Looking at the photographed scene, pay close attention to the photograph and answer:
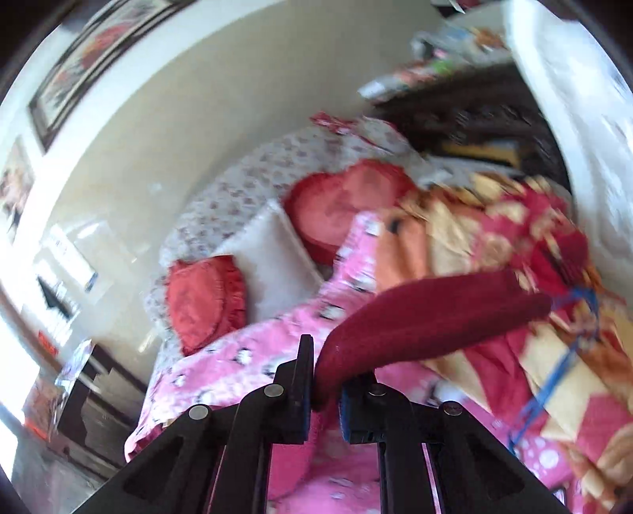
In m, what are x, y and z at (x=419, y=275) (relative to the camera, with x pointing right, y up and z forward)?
(0.154, 0.009, 0.351)

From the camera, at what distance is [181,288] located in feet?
2.557

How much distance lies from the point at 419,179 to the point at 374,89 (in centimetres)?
58.6

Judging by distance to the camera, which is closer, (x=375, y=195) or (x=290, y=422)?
(x=290, y=422)

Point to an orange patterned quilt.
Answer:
[514, 237]

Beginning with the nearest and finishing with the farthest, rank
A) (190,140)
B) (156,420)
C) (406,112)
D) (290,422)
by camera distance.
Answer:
(290,422), (156,420), (406,112), (190,140)

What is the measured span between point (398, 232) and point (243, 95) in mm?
1105

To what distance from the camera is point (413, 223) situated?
36.5 cm

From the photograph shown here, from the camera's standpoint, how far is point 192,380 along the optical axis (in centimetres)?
44.9

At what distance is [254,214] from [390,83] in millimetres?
870

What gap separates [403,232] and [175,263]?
885mm

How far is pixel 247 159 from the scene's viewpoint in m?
0.840

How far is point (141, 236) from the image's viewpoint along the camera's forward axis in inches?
42.64

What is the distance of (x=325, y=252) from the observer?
2.654 ft

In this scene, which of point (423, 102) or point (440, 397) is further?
point (423, 102)

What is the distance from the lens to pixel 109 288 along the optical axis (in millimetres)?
1144

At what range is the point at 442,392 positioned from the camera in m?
0.239

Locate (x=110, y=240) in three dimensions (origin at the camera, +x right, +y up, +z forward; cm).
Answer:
(-120.4, 23.8, 102.8)
